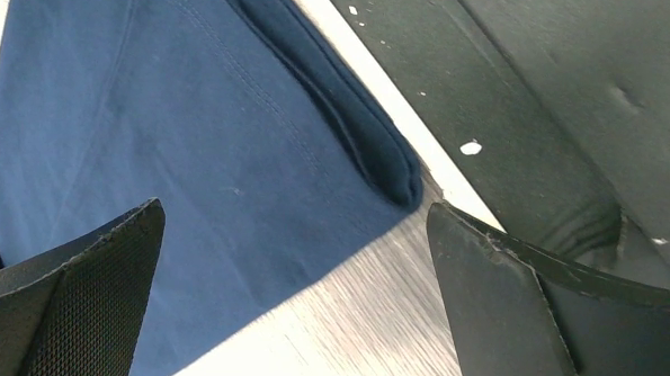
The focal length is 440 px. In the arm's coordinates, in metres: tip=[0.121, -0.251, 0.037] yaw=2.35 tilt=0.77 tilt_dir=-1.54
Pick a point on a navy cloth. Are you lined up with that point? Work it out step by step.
Navy cloth: at (163, 72)
Going straight down, the gripper lands at: (347, 178)
Error right in the image ≈ -0.096 m
Error up in the image ≈ 0.031 m
Image right, in the arm's axes = (cos(yaw), sin(yaw)) = (cos(2.35), sin(2.35)) = (-0.703, 0.711)
Image up, in the arm's axes = (-sin(yaw), cos(yaw)) = (-0.711, -0.703)
Move = error right × image right + error up × image up = -0.096 × (-0.703, 0.711) + 0.031 × (-0.711, -0.703) = (0.045, -0.090) m
New position = tip + move = (0.121, -0.251) + (0.045, -0.090) = (0.166, -0.341) m
Distance to move = √(0.045² + (-0.090)²) = 0.101 m
Lined up (within 0.02 m)? 0.101 ≥ 0.02, so no
